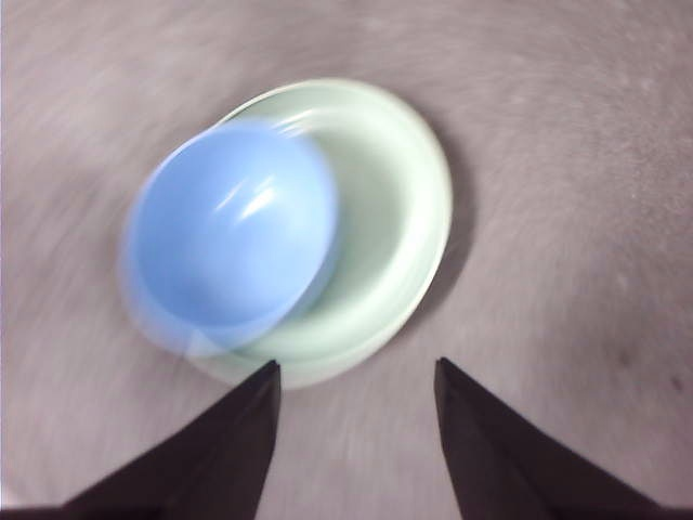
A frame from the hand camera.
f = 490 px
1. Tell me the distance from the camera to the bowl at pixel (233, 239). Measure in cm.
Roughly 33.5 centimeters.
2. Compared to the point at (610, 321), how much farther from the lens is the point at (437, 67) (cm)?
I'd say 8.3 centimeters.
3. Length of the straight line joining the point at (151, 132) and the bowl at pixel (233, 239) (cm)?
I'd say 14.3 centimeters.
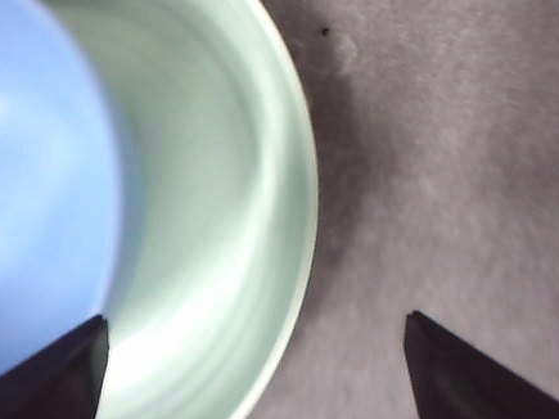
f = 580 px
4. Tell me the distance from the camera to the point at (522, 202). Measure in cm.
Roughly 18.1 centimeters.
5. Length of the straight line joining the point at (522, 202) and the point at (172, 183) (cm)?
I'd say 11.2 centimeters.
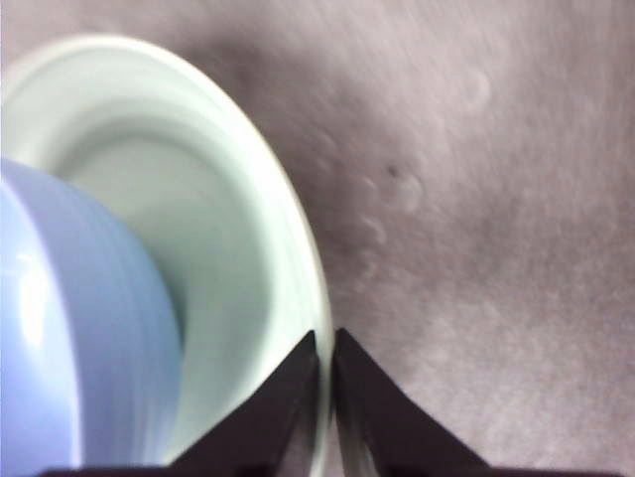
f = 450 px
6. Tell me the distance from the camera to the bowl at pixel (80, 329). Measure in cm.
Roughly 11.6 centimeters.
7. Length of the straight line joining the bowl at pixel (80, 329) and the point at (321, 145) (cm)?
I'd say 11.1 centimeters.
